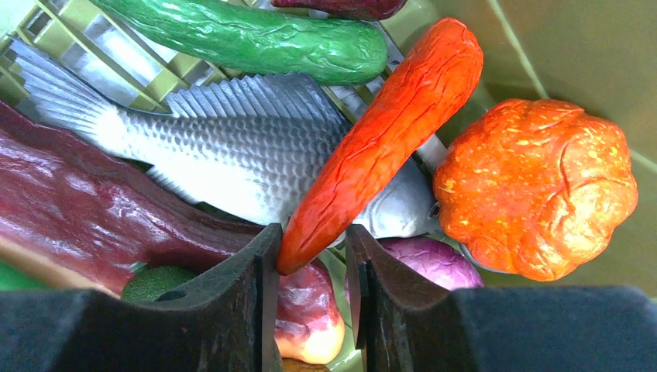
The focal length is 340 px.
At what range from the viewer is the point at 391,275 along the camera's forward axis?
0.284 feet

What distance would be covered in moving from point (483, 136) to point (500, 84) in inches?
1.97

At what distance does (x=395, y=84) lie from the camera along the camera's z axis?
12.0 centimetres

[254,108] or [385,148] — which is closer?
[385,148]

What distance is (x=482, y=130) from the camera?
14.3cm

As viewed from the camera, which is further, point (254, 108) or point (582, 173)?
point (254, 108)

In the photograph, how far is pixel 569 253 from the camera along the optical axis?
0.129m

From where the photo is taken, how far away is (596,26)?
11.4 cm

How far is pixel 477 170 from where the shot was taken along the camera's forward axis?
0.144m

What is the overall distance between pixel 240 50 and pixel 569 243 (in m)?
0.148

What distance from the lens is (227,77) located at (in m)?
0.159

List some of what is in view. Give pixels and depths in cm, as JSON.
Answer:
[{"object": "olive-green bin", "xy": [558, 46], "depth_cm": 13.1}]

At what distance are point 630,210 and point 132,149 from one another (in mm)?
203

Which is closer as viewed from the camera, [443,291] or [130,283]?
[443,291]

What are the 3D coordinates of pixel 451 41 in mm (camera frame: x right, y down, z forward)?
(42, -51, 116)

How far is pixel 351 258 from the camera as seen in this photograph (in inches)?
4.46

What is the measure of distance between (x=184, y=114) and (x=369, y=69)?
0.280ft

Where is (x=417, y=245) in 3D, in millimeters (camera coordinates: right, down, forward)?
(45, 29, 173)
